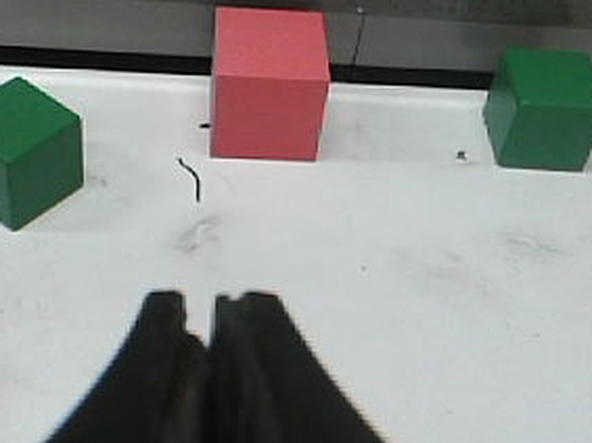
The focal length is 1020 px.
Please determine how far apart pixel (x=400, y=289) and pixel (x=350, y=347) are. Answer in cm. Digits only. 4.6
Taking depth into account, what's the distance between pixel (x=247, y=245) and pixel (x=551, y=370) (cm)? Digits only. 15.5
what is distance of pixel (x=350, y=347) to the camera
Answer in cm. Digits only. 48.6
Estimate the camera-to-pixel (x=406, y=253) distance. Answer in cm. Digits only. 53.1
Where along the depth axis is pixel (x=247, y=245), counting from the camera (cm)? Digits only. 52.1
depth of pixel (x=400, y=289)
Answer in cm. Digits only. 51.4
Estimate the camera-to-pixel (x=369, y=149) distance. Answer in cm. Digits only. 58.0
